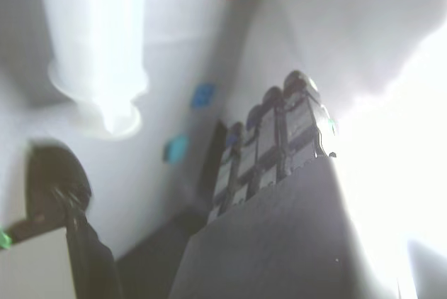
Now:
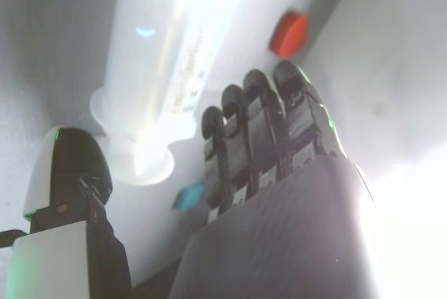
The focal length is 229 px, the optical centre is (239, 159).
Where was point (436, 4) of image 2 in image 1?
out of view
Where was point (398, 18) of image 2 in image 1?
out of view
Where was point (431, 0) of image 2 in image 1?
out of view
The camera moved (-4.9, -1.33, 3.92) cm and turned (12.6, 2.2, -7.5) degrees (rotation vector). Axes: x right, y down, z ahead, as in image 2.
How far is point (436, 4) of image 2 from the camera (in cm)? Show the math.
In image 1: out of view, so can't triangulate
Estimated depth ~ 29.9 cm
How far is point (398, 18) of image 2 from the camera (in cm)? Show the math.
In image 1: out of view, so can't triangulate
Estimated depth ~ 32.7 cm
